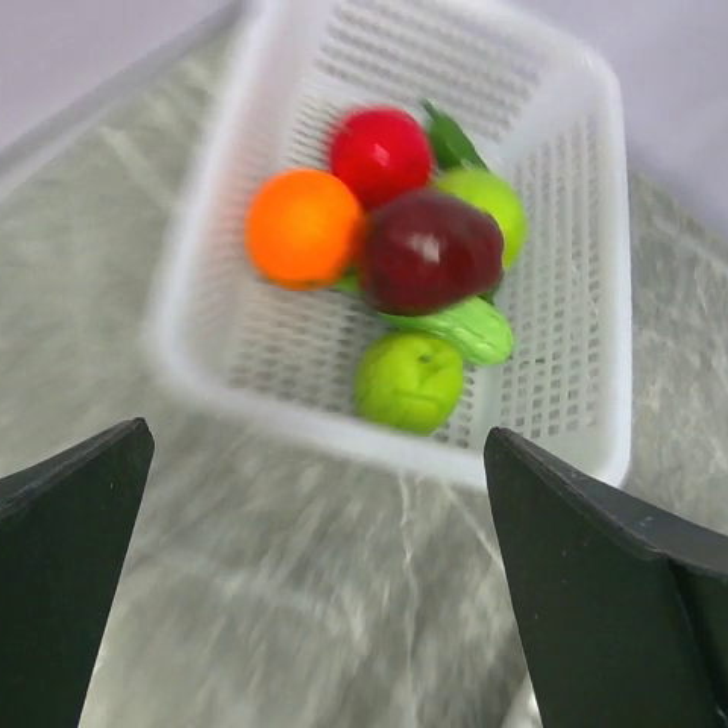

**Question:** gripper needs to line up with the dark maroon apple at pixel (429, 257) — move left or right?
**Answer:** right

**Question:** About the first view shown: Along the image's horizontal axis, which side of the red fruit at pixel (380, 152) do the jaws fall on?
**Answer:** left

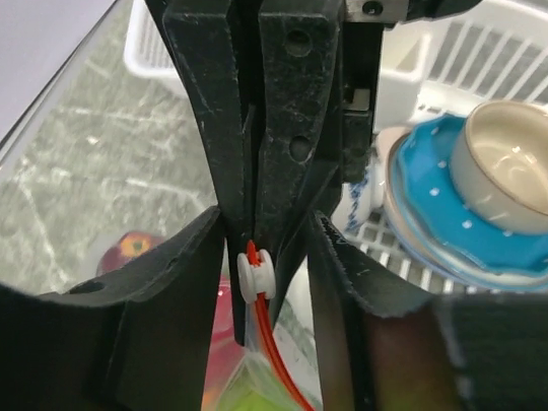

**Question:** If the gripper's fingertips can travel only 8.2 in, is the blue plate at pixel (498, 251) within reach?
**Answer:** Nope

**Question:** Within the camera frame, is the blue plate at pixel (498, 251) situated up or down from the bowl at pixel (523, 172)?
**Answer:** down

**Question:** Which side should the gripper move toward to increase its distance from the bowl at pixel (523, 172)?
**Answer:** left

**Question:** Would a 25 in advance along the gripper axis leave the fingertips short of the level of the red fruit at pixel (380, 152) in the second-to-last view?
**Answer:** Nope

